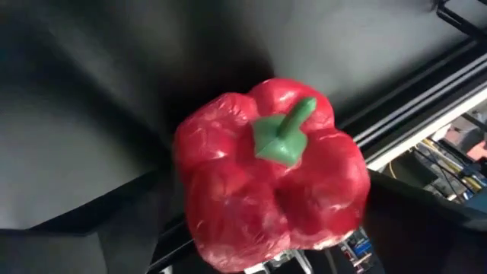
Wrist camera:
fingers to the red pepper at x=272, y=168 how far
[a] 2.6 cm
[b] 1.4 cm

[a]

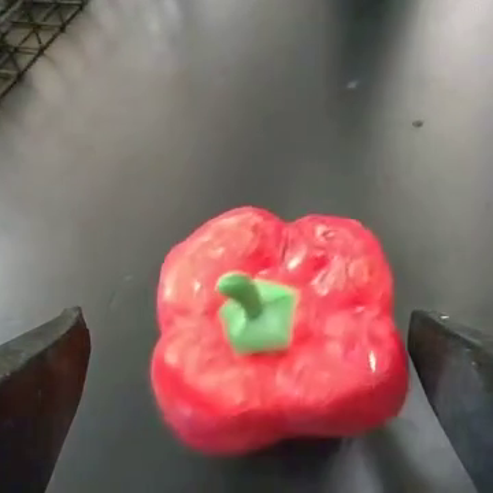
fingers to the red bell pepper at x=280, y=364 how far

1.4 cm

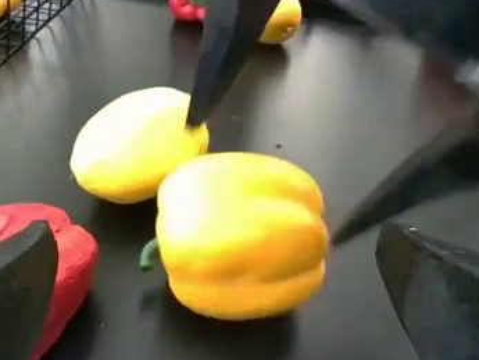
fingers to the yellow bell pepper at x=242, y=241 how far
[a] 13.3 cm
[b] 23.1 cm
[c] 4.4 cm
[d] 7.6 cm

[d]

